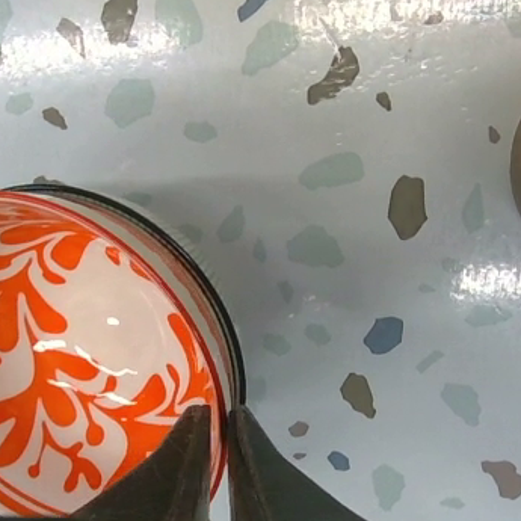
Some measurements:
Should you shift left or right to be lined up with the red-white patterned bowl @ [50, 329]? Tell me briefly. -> Left, no doubt.
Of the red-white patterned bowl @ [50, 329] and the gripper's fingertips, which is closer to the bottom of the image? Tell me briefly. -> The gripper's fingertips are nearer the bottom of the image than the red-white patterned bowl @ [50, 329].
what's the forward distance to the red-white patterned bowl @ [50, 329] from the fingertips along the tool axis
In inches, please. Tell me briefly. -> Around 2.1 inches forward.
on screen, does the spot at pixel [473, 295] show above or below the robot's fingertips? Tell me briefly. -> In the picture, the spot at pixel [473, 295] is above the robot's fingertips.
